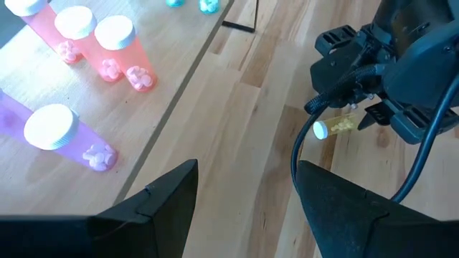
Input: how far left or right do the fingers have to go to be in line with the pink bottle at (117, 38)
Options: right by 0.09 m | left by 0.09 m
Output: left by 0.09 m
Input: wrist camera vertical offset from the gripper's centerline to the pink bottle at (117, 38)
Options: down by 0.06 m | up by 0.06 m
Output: up by 0.06 m
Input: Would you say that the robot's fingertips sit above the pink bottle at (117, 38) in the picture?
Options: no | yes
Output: no
